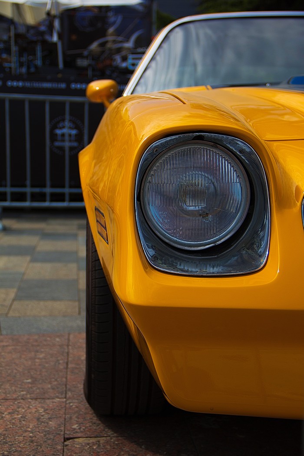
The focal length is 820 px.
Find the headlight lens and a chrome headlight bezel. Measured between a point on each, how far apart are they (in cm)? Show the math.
Headlight lens: at (195, 194), depth: about 135.5 cm
Chrome headlight bezel: at (232, 247), depth: about 134.1 cm
Gap in the image plane: about 10.5 cm
Depth gap = 135.5 - 134.1 = 1.4 cm
Straight-line distance = sqrt(gap in the image plane^2 + depth gap^2) = sqrt(10.5^2 + 1.4^2) = 10.6 cm
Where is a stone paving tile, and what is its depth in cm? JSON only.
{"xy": [44, 308], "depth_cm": 260.2}
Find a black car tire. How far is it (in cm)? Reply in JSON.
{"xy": [112, 352], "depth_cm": 164.1}
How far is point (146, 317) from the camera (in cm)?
128.9
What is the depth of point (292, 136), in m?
1.38
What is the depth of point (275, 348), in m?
1.29
